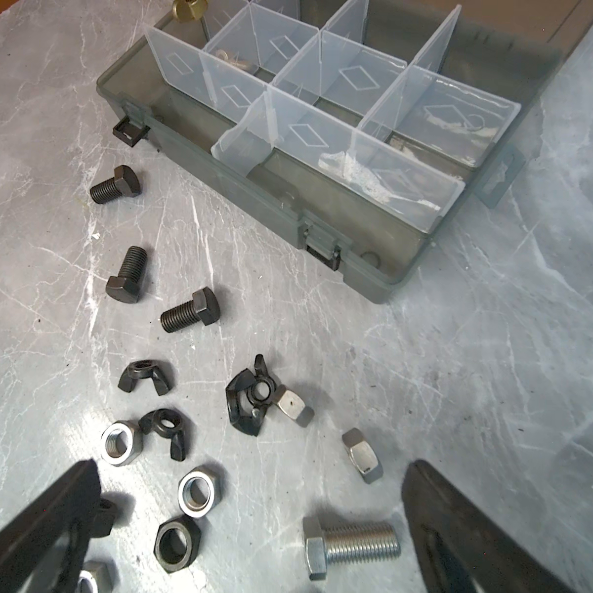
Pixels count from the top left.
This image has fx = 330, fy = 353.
The alignment correction needed for the translucent dividers at (304, 135) in the end effector's frame is 2 inches to the right and 3 inches up.
The remaining forward travel before the fingers are even with the translucent dividers at (304, 135) is 8 inches.
